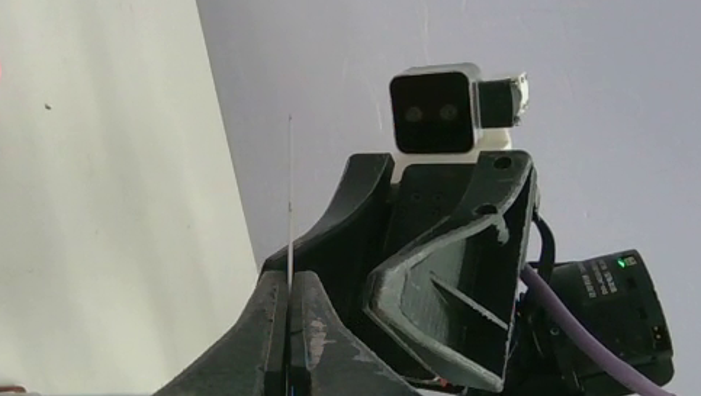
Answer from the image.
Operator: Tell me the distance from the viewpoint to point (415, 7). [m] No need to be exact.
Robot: It's roughly 0.73 meters from the lens.
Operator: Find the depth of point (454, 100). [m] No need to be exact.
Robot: Roughly 0.31 meters.
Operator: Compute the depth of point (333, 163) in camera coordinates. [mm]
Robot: I'd say 763 millimeters.
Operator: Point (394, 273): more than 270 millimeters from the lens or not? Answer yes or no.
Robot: No
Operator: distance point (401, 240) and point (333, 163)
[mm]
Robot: Just about 490 millimeters.
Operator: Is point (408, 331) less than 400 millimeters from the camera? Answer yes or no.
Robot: Yes
